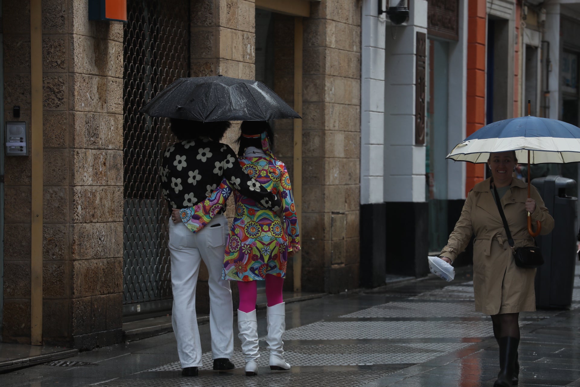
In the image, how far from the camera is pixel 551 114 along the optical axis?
135 ft

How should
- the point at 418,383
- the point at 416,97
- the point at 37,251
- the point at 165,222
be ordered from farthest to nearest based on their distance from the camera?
the point at 416,97
the point at 165,222
the point at 37,251
the point at 418,383

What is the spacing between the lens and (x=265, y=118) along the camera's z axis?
12.9 metres

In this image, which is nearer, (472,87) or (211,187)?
(211,187)

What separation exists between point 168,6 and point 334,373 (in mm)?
6211

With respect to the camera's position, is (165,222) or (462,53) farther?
(462,53)

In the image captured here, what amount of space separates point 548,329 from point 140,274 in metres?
3.88

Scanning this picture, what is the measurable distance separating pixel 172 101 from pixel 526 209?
250cm

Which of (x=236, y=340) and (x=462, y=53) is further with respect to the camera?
(x=462, y=53)

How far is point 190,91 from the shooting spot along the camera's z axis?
13.3 metres

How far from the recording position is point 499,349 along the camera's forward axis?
1378 cm

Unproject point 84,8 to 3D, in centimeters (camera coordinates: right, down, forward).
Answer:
(-164, -148, 1548)

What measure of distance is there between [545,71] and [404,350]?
25318mm

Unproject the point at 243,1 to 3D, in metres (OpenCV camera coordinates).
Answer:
(-0.48, -1.96, 19.78)

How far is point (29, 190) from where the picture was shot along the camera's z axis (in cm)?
1538

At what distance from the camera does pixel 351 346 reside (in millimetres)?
16203

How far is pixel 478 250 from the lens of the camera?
1315 cm

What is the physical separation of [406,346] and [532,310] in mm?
3434

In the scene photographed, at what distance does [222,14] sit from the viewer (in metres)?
19.1

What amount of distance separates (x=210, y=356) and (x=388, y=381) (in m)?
2.37

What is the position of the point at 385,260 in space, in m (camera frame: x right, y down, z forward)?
(1.27, 0.89, 25.94)

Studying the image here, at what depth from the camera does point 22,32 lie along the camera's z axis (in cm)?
1539

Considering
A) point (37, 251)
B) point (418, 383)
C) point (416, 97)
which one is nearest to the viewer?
point (418, 383)
